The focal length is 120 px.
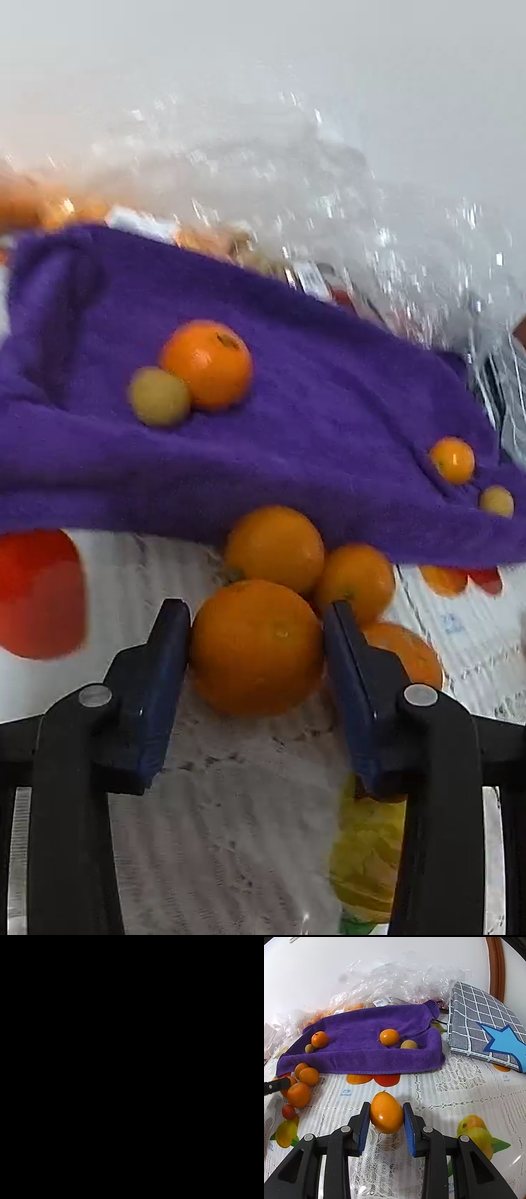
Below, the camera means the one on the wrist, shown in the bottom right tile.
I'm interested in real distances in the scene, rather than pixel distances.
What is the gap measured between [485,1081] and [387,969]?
445 mm

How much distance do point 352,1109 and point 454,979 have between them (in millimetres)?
388

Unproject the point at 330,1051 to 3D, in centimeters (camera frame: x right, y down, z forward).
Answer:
(-13.6, -3.8, 23.7)

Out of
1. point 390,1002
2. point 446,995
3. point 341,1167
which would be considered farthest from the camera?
point 390,1002

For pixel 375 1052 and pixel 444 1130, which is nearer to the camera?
pixel 444 1130

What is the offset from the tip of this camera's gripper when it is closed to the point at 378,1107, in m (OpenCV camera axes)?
(-0.006, -0.010, -0.028)

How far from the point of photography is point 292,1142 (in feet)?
0.333

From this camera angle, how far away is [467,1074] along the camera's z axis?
15.6cm

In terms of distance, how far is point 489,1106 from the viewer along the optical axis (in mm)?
116

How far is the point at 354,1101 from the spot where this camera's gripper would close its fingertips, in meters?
0.050

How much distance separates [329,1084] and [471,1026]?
0.966 ft

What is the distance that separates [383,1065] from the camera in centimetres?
16.3

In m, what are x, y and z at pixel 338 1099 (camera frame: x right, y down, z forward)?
(-0.077, 0.042, 0.154)

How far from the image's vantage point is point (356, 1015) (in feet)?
1.062

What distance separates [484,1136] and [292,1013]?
23.08 inches

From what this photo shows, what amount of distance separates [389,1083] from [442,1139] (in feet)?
0.370

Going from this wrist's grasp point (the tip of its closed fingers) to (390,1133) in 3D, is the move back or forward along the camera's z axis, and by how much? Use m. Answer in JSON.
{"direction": "back", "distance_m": 0.033}

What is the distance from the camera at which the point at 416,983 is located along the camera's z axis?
301 millimetres

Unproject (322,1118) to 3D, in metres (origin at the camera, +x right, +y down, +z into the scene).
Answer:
(-0.094, 0.066, 0.133)

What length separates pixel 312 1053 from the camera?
7.09 inches

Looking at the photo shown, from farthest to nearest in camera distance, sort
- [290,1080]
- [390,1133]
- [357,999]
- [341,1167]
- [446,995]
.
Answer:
[357,999] → [446,995] → [290,1080] → [390,1133] → [341,1167]

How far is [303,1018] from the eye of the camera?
0.353 metres

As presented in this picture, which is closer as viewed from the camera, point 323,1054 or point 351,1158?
point 351,1158

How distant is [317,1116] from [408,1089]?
0.129m

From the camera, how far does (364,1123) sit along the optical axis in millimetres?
80

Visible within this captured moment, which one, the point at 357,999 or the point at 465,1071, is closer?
the point at 465,1071

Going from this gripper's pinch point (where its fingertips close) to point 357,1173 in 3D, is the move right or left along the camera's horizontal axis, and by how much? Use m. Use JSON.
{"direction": "left", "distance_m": 0.026}
